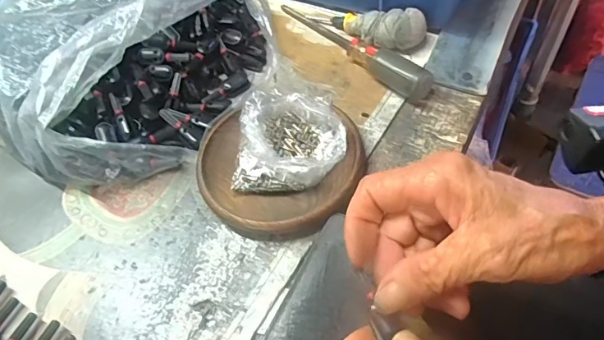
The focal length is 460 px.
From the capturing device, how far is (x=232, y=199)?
31.5 centimetres

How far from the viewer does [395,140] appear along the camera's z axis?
1.123 feet

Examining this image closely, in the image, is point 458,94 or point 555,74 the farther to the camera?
point 555,74

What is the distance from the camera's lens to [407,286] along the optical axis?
0.712 feet

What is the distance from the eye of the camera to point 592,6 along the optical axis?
3.727 feet

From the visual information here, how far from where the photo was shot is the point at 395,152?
13.25 inches

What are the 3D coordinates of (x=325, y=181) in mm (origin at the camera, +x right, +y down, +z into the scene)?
(16, 8, 316)

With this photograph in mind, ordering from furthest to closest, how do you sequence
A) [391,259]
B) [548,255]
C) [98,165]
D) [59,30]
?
1. [59,30]
2. [98,165]
3. [391,259]
4. [548,255]

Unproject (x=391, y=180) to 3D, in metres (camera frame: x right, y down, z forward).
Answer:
(0.045, 0.005, 0.232)

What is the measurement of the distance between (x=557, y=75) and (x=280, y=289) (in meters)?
1.196

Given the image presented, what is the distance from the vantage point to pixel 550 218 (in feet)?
0.664

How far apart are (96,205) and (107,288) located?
6.8 centimetres

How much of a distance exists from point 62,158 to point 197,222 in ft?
0.332

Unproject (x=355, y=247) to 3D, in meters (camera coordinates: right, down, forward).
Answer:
(0.027, 0.040, 0.236)

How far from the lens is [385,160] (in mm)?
333

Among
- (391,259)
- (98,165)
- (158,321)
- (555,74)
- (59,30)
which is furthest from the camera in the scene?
(555,74)

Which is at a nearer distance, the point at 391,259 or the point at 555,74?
the point at 391,259

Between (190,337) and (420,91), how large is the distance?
0.232 meters

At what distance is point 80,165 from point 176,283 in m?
0.109

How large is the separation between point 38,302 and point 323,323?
0.186 m

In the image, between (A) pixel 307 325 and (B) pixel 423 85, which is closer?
(A) pixel 307 325

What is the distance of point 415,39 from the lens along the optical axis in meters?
0.372

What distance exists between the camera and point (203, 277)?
0.973 feet
